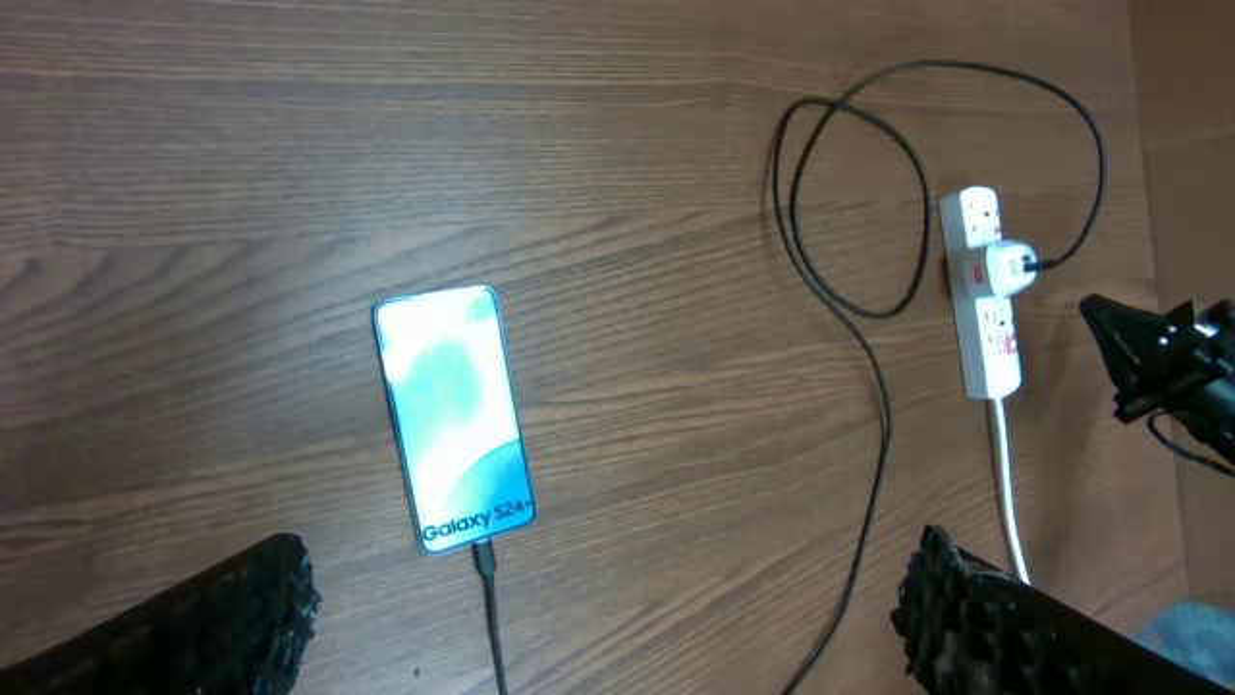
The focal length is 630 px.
How far apart are the phone seen at (439, 327) and the white adapter seen at (988, 273) in real space, point to point?
Options: 49.1 cm | 11.4 cm | 23.7 cm | 102.0 cm
49.1 cm
Find the true width of the phone seen at (439, 327).
Options: 5.1 cm | 7.4 cm
7.4 cm
From the image, estimate how long the phone seen at (439, 327) really is.
Options: 15.7 cm | 28.4 cm
15.7 cm
